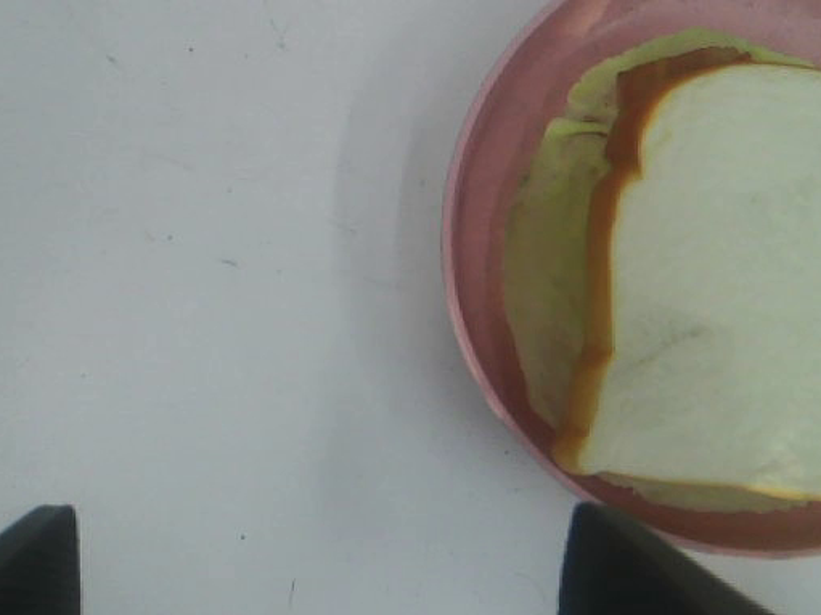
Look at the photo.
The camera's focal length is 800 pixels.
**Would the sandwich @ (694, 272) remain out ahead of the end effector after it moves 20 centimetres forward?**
Nope

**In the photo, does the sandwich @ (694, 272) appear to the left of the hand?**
Nope

